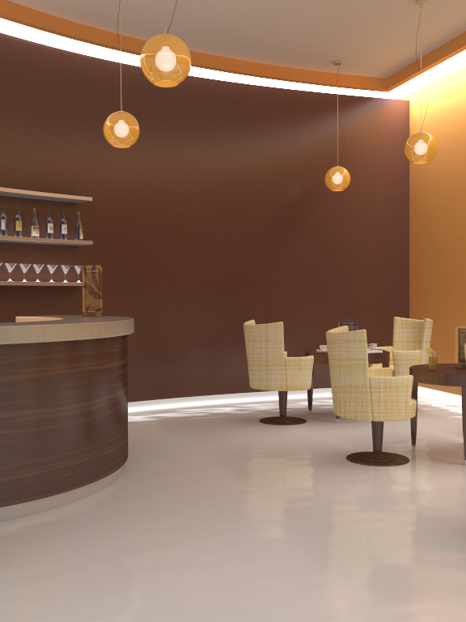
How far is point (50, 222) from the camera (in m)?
7.111
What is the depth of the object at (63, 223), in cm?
725.8
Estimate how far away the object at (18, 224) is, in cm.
690.2
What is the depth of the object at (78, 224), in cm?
737.6
